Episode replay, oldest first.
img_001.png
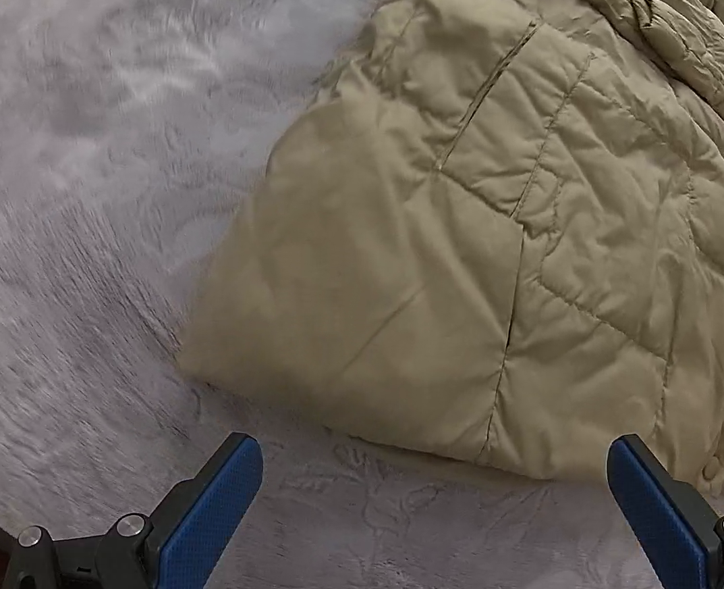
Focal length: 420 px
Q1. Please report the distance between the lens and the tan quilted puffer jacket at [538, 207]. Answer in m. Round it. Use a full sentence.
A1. The distance between the lens and the tan quilted puffer jacket at [538, 207] is 0.16 meters.

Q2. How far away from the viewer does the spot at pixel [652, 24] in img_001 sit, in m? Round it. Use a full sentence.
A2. The estimated depth of the spot at pixel [652, 24] in img_001 from the camera is 0.21 meters.

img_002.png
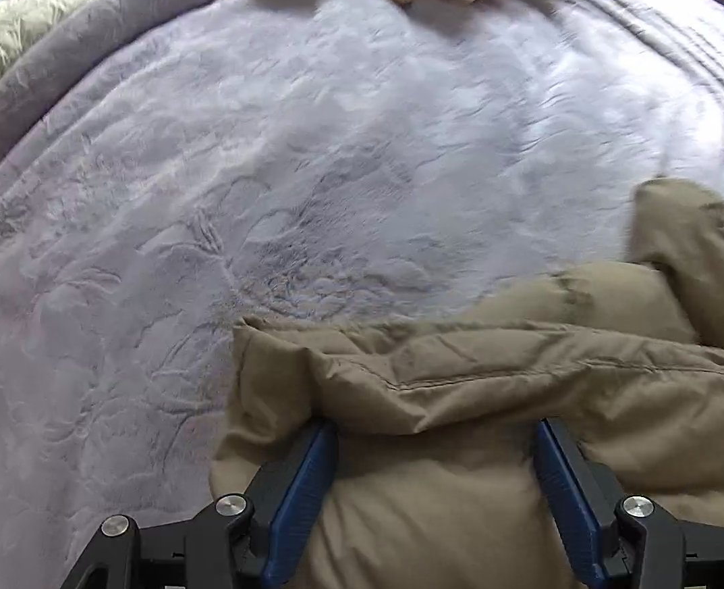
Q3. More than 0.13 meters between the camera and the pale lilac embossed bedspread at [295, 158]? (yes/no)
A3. yes

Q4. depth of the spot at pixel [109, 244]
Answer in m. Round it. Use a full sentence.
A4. The spot at pixel [109, 244] lies at roughly 0.23 meters from the camera.

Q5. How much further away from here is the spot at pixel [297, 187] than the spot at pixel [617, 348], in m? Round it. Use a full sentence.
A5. The distance from the camera to the spot at pixel [297, 187] minus the distance to the spot at pixel [617, 348] comes out to 0.11 meters.

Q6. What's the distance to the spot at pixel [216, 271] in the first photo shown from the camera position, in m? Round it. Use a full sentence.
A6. The camera depth at the spot at pixel [216, 271] in the first photo shown is 0.14 meters.

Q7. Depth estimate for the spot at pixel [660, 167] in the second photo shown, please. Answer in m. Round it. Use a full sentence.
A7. Judging by eye, the spot at pixel [660, 167] in the second photo shown is 0.27 meters from the camera.

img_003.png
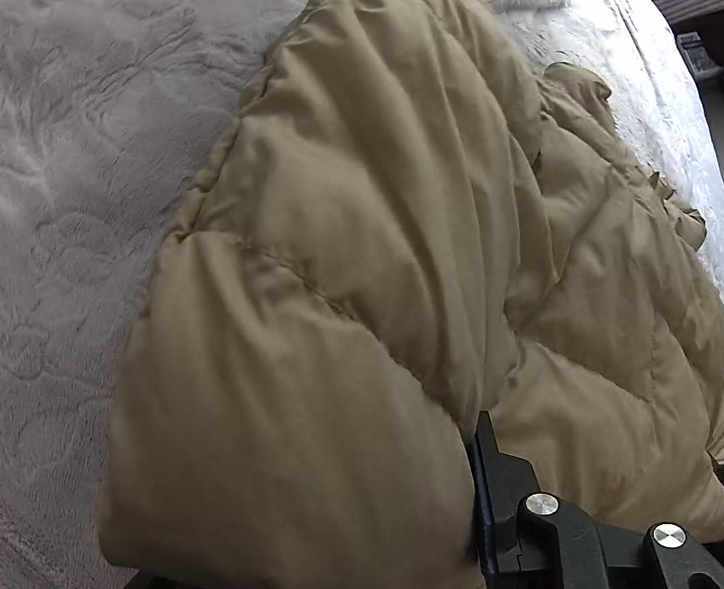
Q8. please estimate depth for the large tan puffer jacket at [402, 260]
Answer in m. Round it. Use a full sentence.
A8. The large tan puffer jacket at [402, 260] sits 0.08 meters from the camera.

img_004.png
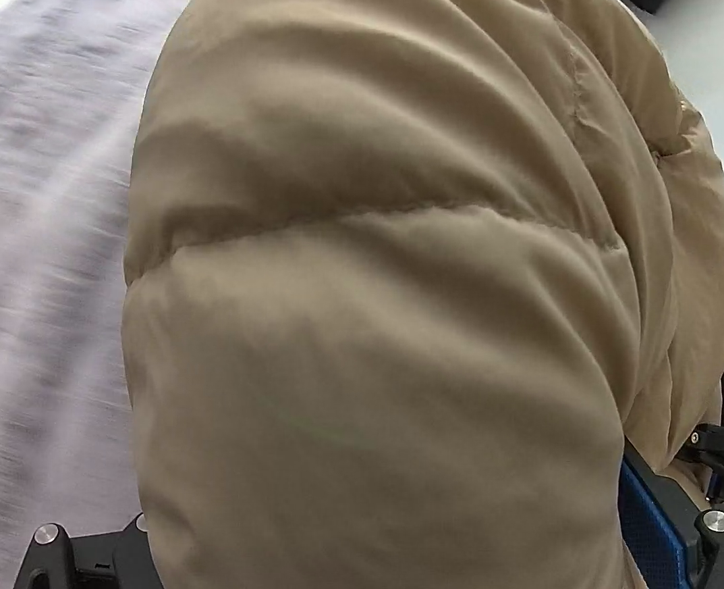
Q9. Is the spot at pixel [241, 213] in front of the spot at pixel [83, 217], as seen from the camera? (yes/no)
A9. yes

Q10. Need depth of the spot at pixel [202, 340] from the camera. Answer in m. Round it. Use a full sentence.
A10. The camera sees the spot at pixel [202, 340] at a depth of 0.06 meters.

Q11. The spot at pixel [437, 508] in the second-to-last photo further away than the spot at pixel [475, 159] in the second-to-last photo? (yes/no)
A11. no

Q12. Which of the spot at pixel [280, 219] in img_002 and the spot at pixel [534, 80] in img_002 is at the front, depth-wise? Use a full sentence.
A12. Of the spot at pixel [280, 219] in img_002 and the spot at pixel [534, 80] in img_002, the camera is closer to the spot at pixel [280, 219] in img_002.

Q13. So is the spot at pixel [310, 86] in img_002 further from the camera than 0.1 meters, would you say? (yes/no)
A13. yes

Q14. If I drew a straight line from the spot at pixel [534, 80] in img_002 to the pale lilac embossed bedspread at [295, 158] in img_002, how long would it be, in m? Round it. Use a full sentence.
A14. The distance separating the spot at pixel [534, 80] in img_002 and the pale lilac embossed bedspread at [295, 158] in img_002 is roughly 0.22 meters.

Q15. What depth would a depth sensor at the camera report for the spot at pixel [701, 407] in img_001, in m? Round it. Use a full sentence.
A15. The camera depth at the spot at pixel [701, 407] in img_001 is 0.17 meters.

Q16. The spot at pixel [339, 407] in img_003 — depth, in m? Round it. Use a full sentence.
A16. The camera depth at the spot at pixel [339, 407] in img_003 is 0.07 meters.

